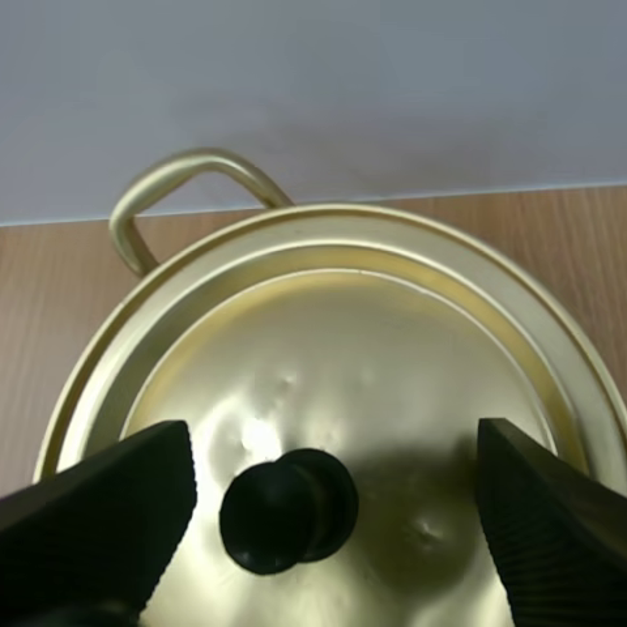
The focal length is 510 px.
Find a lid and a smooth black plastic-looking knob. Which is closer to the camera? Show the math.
Lid: pixel (355, 340), depth ≈ 14.4 cm
Smooth black plastic-looking knob: pixel (290, 507), depth ≈ 11.2 cm
Comparison: 11.2 < 14.4
Closer to the camera: smooth black plastic-looking knob
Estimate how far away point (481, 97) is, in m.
0.16
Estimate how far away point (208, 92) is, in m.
0.16
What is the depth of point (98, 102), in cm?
16.6
